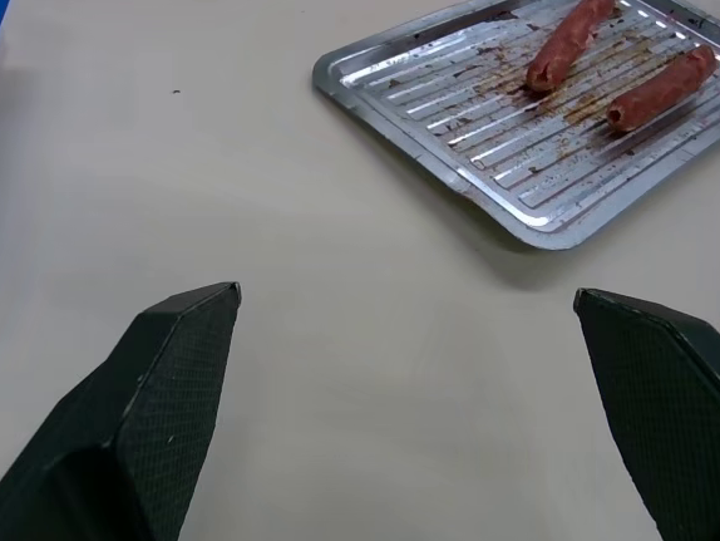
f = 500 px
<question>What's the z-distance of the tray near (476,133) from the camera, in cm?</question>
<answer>21.4</answer>
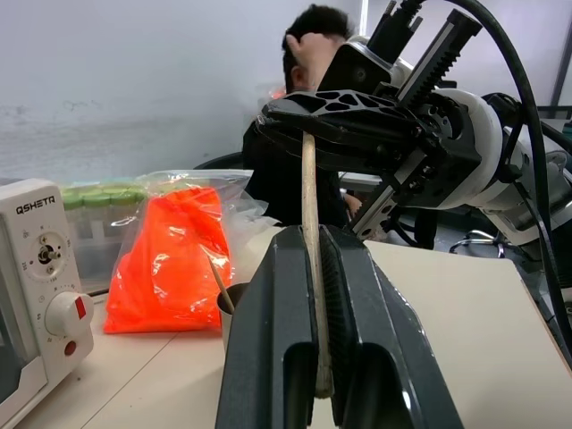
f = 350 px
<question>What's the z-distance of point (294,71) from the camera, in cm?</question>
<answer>90.4</answer>
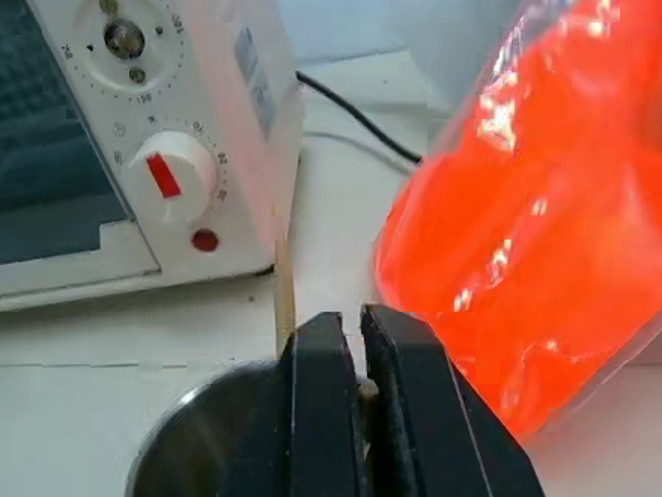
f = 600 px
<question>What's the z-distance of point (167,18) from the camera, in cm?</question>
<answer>23.6</answer>
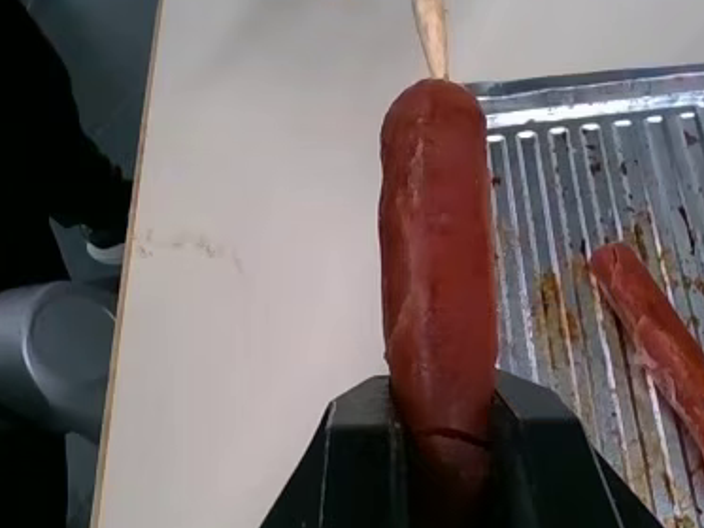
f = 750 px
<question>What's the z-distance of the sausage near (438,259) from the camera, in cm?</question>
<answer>8.8</answer>
